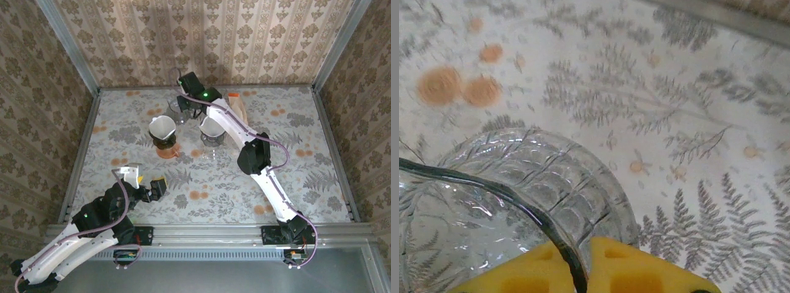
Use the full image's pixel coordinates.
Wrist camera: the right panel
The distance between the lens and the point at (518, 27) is 30.0 cm.
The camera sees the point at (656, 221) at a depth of 24.9 cm.
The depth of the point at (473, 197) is 11.5 cm.
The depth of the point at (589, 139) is 26.7 cm.
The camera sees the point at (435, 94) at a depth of 28.2 cm.
